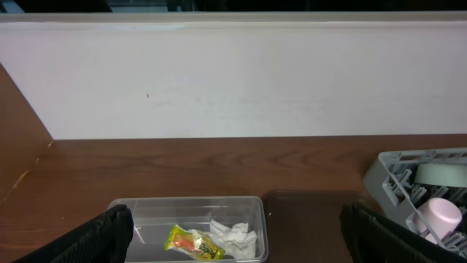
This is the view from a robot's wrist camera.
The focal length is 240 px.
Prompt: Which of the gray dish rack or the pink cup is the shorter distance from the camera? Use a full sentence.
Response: Of the gray dish rack and the pink cup, the one in front from the camera's view is the pink cup.

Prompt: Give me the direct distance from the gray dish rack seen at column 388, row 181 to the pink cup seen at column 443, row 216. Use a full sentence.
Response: The distance from the gray dish rack seen at column 388, row 181 to the pink cup seen at column 443, row 216 is 123 mm.

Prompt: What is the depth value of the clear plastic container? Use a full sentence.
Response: The z-distance from the camera to the clear plastic container is 563 mm.

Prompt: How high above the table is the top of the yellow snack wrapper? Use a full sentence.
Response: Measured up from the table, the highest point of the yellow snack wrapper is at 44 mm.

